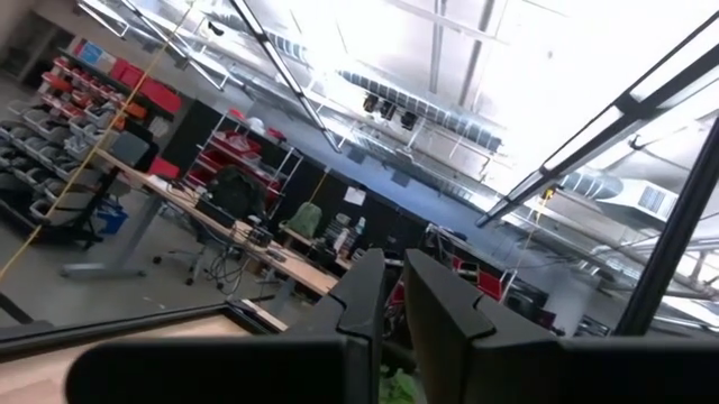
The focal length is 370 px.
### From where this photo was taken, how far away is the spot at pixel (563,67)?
2.45 meters.

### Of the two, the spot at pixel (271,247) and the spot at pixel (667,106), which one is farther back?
The spot at pixel (271,247).

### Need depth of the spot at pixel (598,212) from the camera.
3.87 meters.

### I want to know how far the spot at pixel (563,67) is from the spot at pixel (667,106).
0.99 meters.

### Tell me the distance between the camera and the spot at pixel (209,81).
4.85 meters.

